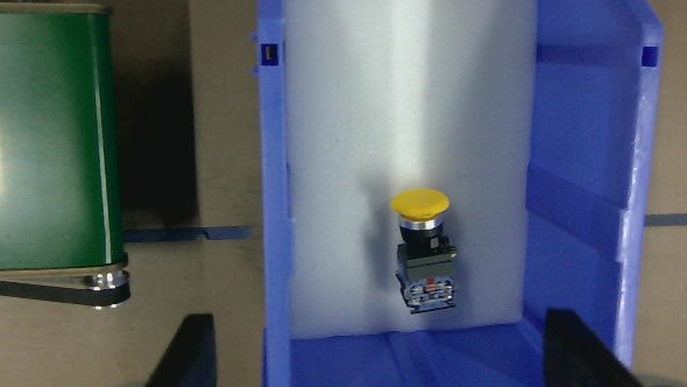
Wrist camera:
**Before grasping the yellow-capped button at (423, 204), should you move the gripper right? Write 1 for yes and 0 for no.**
1

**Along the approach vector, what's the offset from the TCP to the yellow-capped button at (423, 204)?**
Approx. 19.8 cm.

